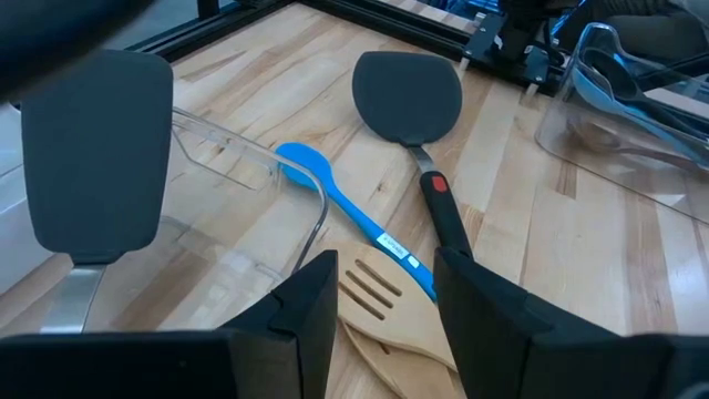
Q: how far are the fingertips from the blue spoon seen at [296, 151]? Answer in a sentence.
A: The fingertips are 256 mm from the blue spoon seen at [296, 151].
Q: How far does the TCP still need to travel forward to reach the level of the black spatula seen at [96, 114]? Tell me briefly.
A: 110 mm forward.
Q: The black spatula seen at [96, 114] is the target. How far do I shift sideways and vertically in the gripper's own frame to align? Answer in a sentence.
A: In the gripper's own frame, pointing the fingers straight at the black spatula seen at [96, 114] calls for a shift of 159 mm to the left and 34 mm up.
